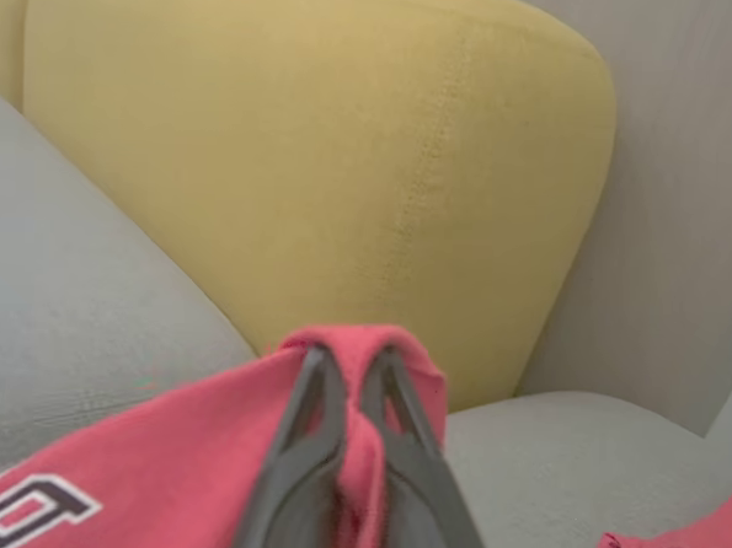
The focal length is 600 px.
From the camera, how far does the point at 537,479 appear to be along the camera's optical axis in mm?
404

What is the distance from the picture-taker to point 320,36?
549 millimetres

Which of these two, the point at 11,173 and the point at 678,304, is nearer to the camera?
the point at 678,304

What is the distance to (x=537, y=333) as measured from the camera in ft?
2.277

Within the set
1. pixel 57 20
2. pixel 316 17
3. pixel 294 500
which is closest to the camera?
pixel 294 500

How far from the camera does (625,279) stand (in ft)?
2.167

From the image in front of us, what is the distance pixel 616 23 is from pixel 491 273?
0.326m

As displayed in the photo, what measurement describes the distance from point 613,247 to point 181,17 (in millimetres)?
562

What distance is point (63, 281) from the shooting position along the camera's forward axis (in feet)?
1.678

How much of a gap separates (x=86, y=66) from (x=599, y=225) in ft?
2.584

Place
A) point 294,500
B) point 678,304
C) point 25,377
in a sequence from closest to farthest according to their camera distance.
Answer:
1. point 294,500
2. point 25,377
3. point 678,304

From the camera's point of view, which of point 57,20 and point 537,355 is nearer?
point 537,355

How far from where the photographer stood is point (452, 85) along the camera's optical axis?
47.4 centimetres

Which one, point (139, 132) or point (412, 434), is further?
point (139, 132)

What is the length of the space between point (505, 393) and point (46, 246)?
51.5 cm

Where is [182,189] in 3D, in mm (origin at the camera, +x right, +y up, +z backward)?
(-215, 98, -708)

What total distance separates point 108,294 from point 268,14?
317 mm

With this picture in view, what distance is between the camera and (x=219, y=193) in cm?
65.1

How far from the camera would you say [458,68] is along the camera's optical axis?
0.474m

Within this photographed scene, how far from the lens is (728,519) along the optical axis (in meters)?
0.347

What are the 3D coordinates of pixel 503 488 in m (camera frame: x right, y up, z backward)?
(0.089, -0.140, -0.385)

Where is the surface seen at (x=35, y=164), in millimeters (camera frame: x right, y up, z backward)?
(-444, 148, -800)

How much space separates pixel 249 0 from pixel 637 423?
0.571 m
